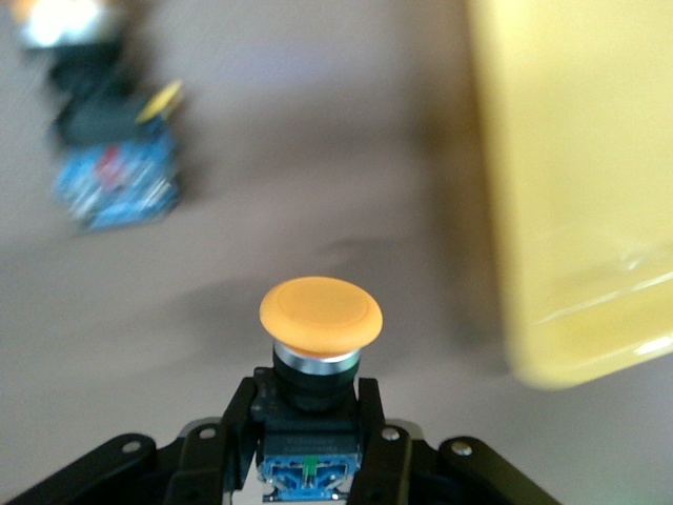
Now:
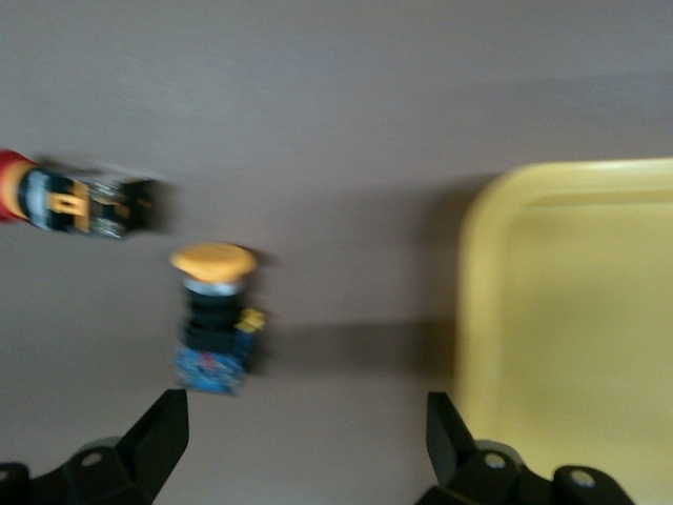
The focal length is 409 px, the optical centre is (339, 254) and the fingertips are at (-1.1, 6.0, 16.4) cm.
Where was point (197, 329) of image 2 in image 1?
[75, 114]
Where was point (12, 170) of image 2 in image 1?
out of view
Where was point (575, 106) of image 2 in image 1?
out of view
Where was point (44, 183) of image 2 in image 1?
out of view
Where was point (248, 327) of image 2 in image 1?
[161, 111]
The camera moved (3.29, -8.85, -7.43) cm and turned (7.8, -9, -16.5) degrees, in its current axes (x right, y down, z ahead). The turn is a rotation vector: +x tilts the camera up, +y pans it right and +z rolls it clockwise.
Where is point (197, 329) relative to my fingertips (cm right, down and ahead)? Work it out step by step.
Same point in image 1: (75, 114)
Lens distortion: small
Corrected for the turn = (75, 114) rotated by (-7.8, 9, 16.5) degrees = (203, 129)
Disparity in y = 129 - 329 = -200 px
Pixels from centre = 129 - 254 = -125 px
Depth = (focal length × move down - pixels from centre × move ahead) / disparity = (409 × (-8.85) - (-125) × (-7.43)) / (-200) = (-3619.65 - 928.75) / (-200) = -4548.4 / (-200) = 22.7 cm
Right of the camera = (x - centre x) × depth / focal length = (197 - 339) × 22.7 / 409 = -7.9 cm
Down from the camera = (y - centre y) × depth / focal length = (329 - 254) × 22.7 / 409 = 4.2 cm
Offset = (right, down, depth) - fingertips = (-7.9, 4.2, 22.7) - (-1.1, 6.0, 16.4) = (-6.8, -1.8, 6.3) cm
Would closing now pinch that exact spot? no
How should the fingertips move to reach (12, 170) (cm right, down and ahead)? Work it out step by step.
Same point in image 1: out of view, so can't triangulate
Depth by eye ≈ 19.3 cm
Right of the camera ≈ -15.7 cm
Down from the camera ≈ -4.0 cm
Offset = (right, down, depth) - fingertips = (-15.7, -4.0, 19.3) - (-1.1, 6.0, 16.4) = (-14.6, -10.0, 2.9) cm
Would closing now pinch that exact spot? no
